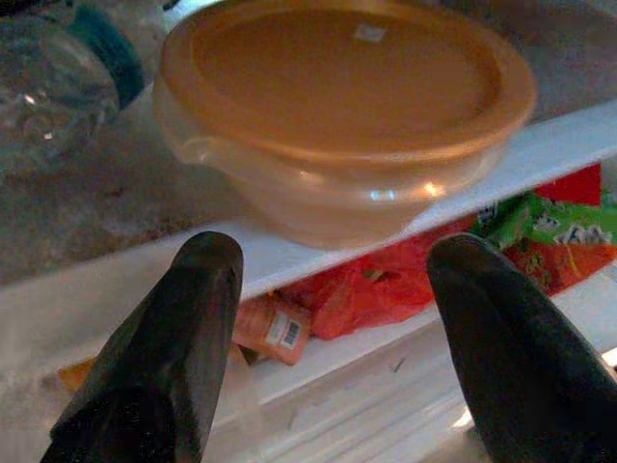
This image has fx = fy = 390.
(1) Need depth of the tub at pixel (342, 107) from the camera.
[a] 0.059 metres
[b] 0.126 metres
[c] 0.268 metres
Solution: b
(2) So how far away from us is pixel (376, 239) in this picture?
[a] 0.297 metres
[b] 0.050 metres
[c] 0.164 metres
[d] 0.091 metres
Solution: c
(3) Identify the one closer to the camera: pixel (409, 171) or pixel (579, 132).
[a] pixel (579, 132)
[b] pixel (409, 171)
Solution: b
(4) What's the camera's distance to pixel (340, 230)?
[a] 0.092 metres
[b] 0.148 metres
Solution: b
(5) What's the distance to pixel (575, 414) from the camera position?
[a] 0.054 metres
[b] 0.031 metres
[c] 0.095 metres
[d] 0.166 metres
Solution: a
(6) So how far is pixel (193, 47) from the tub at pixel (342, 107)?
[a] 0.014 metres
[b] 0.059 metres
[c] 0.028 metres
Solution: b
